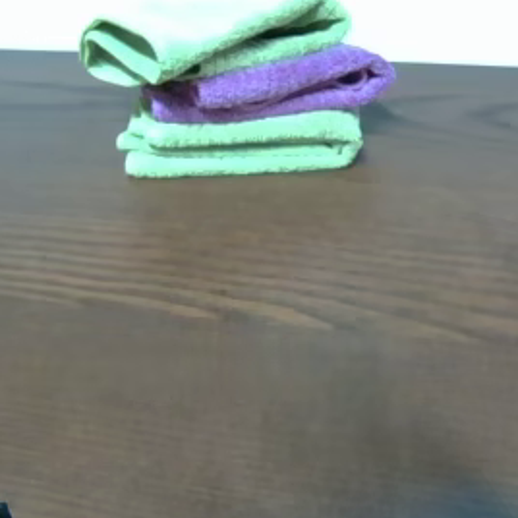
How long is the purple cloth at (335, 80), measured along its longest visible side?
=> 16.2 cm.
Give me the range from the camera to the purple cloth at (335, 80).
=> 41.7 cm.
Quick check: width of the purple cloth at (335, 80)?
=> 3.1 cm.
